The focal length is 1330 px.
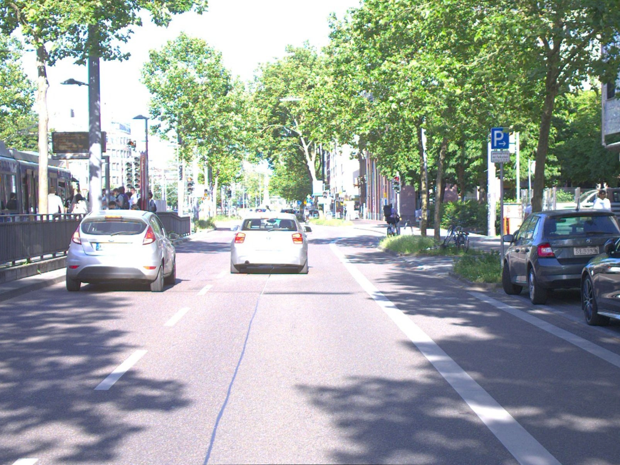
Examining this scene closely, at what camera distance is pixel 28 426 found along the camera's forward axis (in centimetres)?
930

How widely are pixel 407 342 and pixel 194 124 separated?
61812 millimetres

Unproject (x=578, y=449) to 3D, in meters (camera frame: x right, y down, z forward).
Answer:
(1.77, 1.43, 8.79)

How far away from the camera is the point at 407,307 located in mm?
20442

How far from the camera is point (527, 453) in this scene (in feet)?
28.2

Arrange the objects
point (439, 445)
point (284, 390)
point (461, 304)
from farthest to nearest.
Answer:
point (461, 304), point (284, 390), point (439, 445)

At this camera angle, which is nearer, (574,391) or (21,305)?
(574,391)

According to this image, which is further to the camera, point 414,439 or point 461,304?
point 461,304

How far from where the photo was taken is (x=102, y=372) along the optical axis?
1219 cm

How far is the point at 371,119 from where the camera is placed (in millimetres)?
45492

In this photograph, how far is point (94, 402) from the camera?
1037 centimetres

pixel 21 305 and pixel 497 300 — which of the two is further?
pixel 497 300

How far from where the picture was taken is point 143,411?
9.92 meters

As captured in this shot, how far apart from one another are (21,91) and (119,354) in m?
60.4

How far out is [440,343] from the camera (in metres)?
15.1

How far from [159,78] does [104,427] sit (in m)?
68.3

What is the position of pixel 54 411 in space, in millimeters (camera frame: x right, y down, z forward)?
(-1898, 1323, 9877)

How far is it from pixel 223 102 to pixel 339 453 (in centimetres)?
6762

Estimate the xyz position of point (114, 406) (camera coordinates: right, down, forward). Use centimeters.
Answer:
(-150, 133, 1022)

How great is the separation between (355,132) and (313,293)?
2666 centimetres

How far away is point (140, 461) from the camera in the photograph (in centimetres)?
812

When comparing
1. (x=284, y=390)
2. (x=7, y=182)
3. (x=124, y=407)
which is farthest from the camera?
(x=7, y=182)

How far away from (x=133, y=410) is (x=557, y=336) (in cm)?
742
